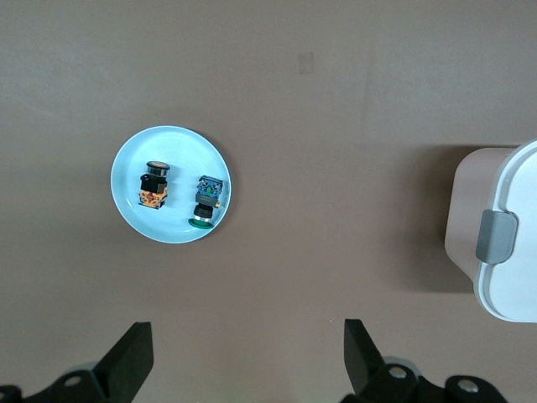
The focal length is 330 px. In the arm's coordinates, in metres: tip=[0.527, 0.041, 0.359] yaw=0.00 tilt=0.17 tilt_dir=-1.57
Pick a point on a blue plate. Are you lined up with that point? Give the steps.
Blue plate: at (190, 157)
Where the gripper would land: (264, 185)
Gap right in the picture: about -0.113 m
Gap up in the picture: about 0.048 m
Picture right, in the arm's axes = (cos(yaw), sin(yaw)) = (cos(0.00), sin(0.00)) = (1.000, 0.000)
Picture up, in the arm's axes = (-sin(yaw), cos(yaw)) = (0.000, 1.000)
Move = gap right * picture right + gap up * picture up = -0.113 * (1.000, 0.000) + 0.048 * (0.000, 1.000) = (-0.113, 0.048) m
Goal = tip + move = (0.527, 0.041) + (-0.113, 0.048) = (0.414, 0.089) m
Distance to move = sqrt((-0.113)^2 + 0.048^2) = 0.123 m
Lined up (within 0.02 m)? 0.123 >= 0.02, so no
